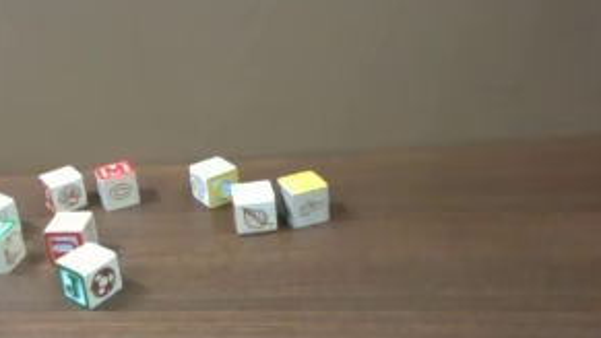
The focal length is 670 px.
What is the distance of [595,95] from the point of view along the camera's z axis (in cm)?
63.4

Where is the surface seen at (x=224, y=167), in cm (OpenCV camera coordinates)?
(-6.4, -0.1, 54.5)

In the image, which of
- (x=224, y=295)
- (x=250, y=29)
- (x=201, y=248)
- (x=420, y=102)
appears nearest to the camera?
(x=224, y=295)

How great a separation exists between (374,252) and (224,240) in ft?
0.359

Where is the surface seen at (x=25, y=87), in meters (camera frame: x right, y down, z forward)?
(-0.259, -0.078, 0.599)

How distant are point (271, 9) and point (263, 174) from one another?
0.472 feet

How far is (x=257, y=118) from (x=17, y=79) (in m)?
0.228

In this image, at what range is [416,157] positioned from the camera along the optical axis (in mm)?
619

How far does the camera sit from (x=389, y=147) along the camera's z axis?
642mm

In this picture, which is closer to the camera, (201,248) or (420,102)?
(201,248)

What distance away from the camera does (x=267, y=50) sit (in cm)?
59.8

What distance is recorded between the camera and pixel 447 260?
46.8 centimetres

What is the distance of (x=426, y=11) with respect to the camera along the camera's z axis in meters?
0.592

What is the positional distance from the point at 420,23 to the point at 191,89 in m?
0.205

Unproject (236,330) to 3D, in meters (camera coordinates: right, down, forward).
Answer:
(-0.040, 0.098, 0.403)

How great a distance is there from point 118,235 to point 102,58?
0.178 m

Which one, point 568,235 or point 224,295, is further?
point 568,235

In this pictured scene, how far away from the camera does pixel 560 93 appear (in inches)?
24.86

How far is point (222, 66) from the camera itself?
1.976 ft

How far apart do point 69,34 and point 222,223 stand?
8.92 inches

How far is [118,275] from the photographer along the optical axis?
0.438 metres

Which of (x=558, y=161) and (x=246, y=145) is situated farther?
(x=246, y=145)

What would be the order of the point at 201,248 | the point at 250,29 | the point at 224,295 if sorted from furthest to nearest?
the point at 250,29
the point at 201,248
the point at 224,295
